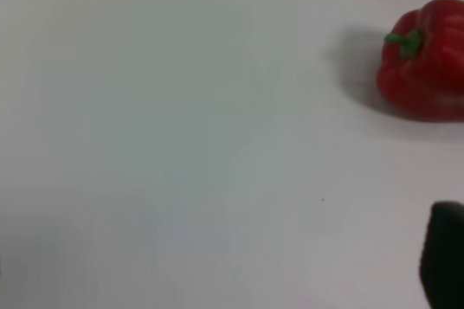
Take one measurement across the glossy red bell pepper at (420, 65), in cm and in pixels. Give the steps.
Real span: about 6.9 cm
Edges: (420, 9), (420, 119)
Apparent span = 119 - 9 = 110 px
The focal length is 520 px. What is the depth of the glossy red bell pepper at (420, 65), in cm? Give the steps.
Distance from the camera = focal length * real span / apparent span = 520 * 6.9 / 110 = 32.6 cm
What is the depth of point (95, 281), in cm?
29.5
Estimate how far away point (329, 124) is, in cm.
35.1
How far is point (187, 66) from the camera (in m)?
0.365
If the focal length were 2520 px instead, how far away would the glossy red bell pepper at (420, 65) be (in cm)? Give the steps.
Distance from the camera = focal length * real span / apparent span = 2520 * 6.9 / 110 = 158.1 cm
